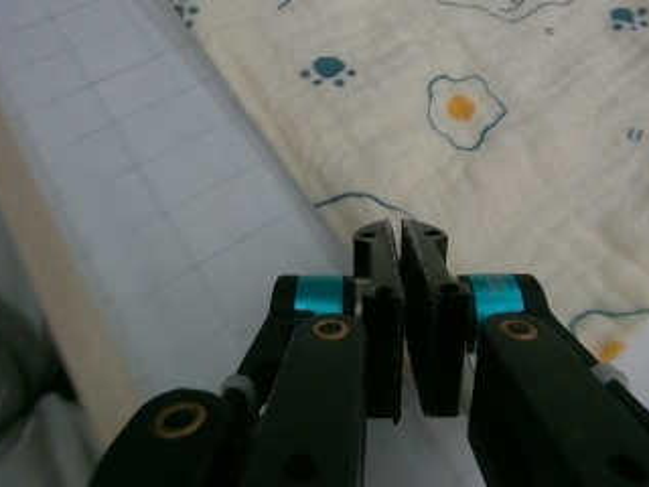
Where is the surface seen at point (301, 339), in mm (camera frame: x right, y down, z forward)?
(-3, 14, 66)

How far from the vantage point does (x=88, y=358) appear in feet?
0.364

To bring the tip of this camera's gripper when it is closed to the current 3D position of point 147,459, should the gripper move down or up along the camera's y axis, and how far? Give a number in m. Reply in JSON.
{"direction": "down", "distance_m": 0.017}

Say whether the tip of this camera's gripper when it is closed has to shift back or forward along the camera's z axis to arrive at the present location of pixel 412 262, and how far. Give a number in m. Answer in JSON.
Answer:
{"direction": "back", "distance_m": 0.025}

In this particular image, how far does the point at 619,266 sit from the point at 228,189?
112mm

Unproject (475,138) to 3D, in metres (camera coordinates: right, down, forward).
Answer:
(0.048, -0.033, 0.136)

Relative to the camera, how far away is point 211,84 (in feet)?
0.488

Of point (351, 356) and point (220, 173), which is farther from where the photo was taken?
point (220, 173)

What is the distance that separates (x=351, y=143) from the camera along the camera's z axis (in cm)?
13.7

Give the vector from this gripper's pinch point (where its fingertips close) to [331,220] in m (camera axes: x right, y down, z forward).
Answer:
(-0.013, -0.013, 0.014)

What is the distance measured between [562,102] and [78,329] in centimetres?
15.9

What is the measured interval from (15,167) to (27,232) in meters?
0.024

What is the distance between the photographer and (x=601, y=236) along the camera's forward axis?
0.121 m

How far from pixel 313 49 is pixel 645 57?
4.67 inches

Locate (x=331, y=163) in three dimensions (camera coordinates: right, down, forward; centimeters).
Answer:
(0.2, -2.4, 13.4)

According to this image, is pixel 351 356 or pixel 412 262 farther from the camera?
pixel 412 262

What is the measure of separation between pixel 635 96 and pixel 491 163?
0.199ft

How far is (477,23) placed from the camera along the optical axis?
6.25 inches

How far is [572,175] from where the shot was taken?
12.9 centimetres

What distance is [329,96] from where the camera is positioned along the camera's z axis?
14.5 cm

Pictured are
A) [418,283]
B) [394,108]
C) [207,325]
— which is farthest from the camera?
[394,108]

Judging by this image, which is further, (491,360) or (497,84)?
(497,84)

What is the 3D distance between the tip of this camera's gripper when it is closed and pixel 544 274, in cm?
4.5

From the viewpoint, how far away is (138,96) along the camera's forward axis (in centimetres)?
14.7

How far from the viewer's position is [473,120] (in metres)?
0.139

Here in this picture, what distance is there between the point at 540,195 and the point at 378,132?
0.172 feet

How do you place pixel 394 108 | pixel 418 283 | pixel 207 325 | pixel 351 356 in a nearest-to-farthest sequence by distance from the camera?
pixel 351 356, pixel 418 283, pixel 207 325, pixel 394 108
